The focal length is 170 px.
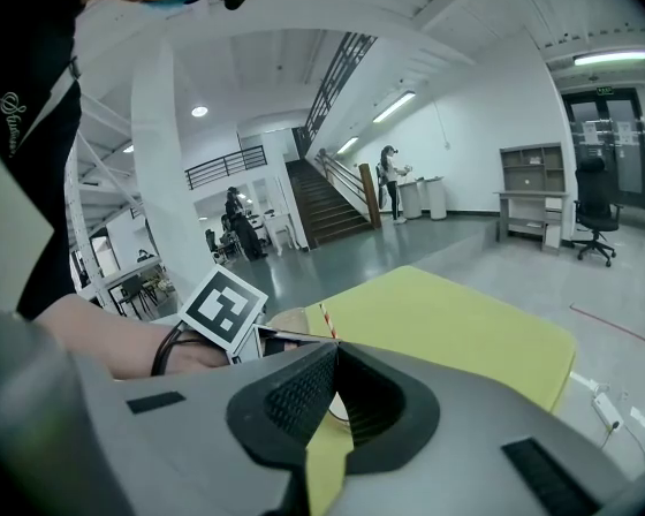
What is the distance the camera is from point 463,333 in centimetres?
31.4

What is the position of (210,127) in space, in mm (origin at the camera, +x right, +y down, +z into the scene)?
(-4148, -4683, 4877)

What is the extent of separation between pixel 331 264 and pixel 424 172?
2.850 metres

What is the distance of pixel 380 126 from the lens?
3.625 metres

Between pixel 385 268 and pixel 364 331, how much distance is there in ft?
4.288

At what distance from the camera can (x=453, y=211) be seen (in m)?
2.744

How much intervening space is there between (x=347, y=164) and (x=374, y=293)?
5832 millimetres

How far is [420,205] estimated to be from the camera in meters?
3.430

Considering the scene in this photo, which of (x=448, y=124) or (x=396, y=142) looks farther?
(x=396, y=142)

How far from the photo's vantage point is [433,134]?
245.6cm

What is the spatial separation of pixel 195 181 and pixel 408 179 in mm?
6966

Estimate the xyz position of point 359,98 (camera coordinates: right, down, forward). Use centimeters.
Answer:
(63.3, -293.6, 248.1)

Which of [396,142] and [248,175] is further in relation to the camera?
[248,175]

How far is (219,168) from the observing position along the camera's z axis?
5.486 meters

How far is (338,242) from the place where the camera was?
124.50 inches

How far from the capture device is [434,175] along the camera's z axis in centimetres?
284.3

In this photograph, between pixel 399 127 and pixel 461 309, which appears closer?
pixel 461 309
